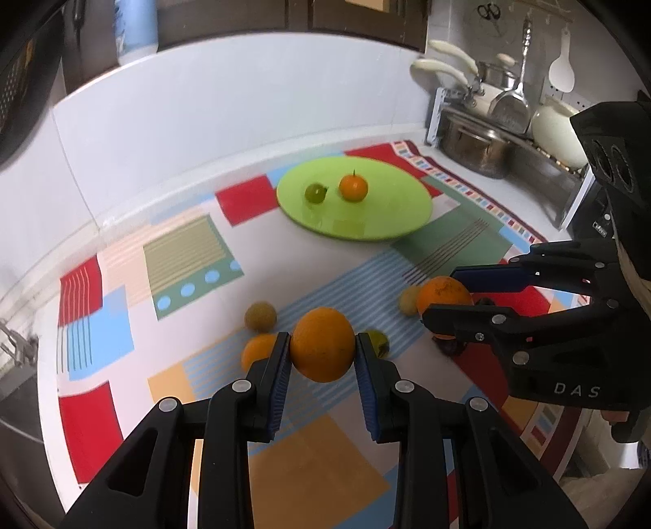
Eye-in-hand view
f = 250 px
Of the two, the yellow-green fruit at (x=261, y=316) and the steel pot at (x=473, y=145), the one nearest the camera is the yellow-green fruit.
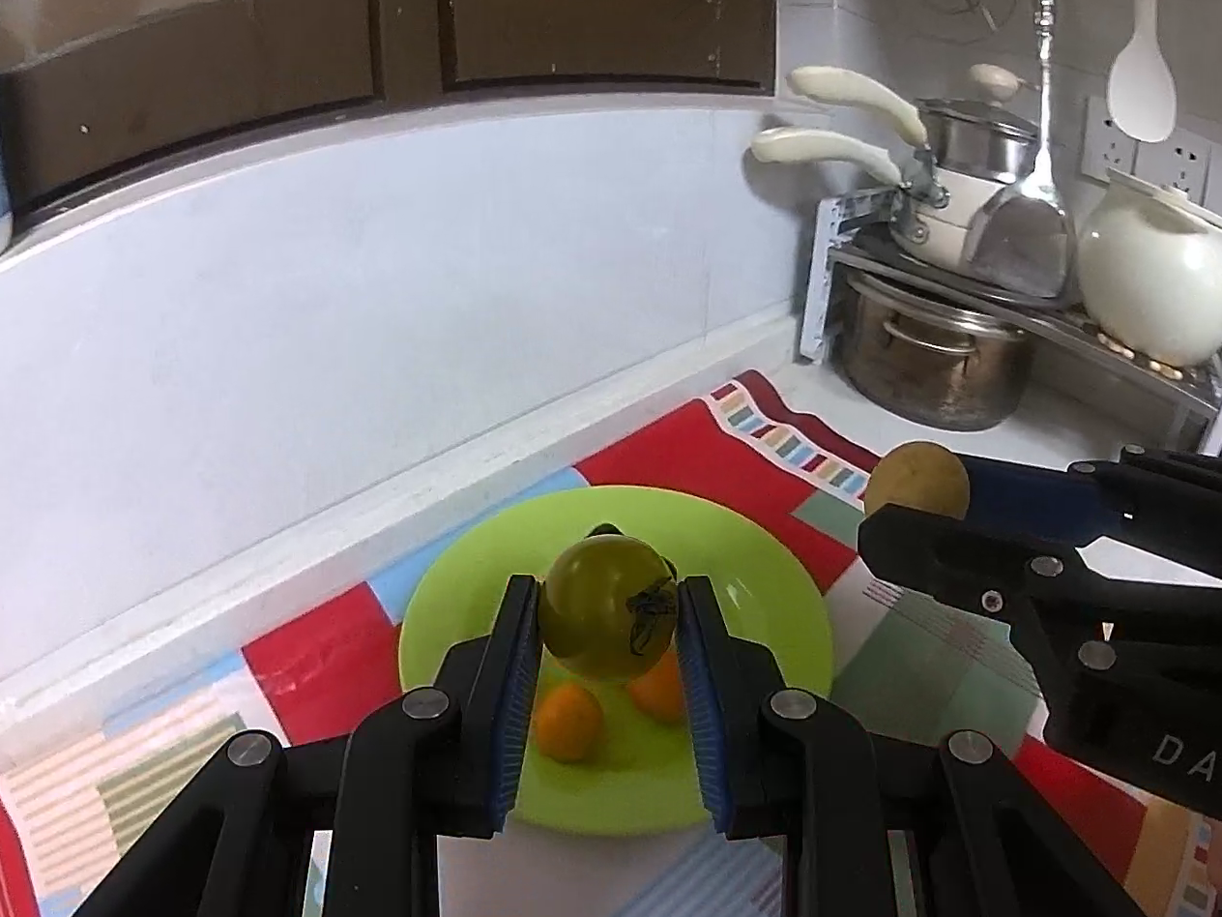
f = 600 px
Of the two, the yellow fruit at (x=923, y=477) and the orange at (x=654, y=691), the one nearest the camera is the yellow fruit.
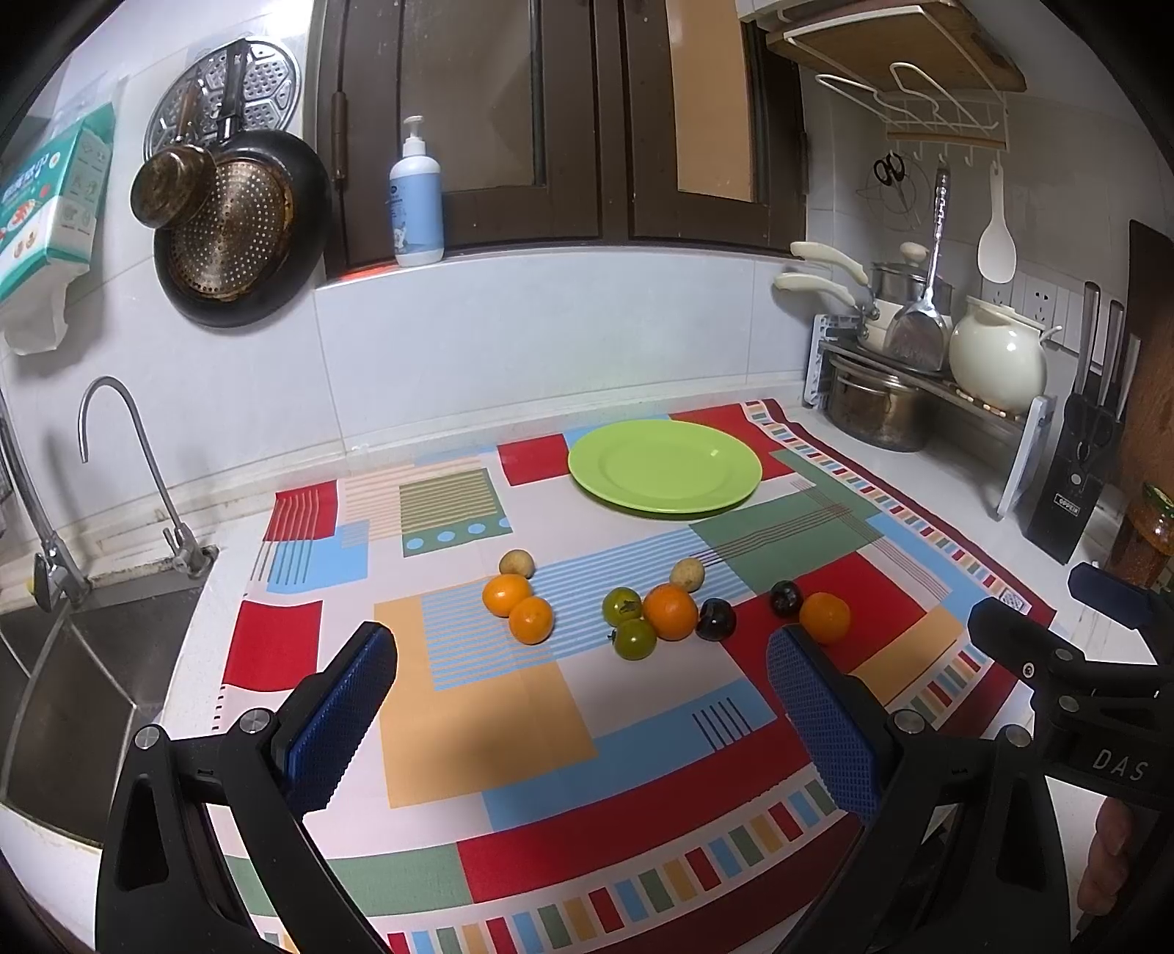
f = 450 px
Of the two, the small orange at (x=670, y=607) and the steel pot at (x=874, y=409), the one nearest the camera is the small orange.
